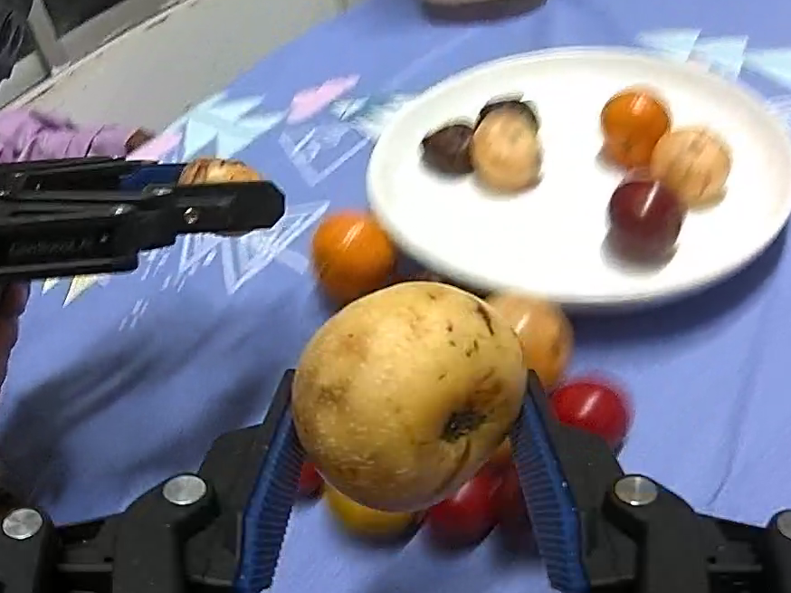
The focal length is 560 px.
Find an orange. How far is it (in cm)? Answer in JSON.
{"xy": [354, 257], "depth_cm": 27.5}
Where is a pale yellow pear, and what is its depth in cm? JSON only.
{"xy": [408, 395], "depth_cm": 8.9}
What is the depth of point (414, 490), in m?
0.092
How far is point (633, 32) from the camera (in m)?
0.506
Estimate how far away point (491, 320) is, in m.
0.103
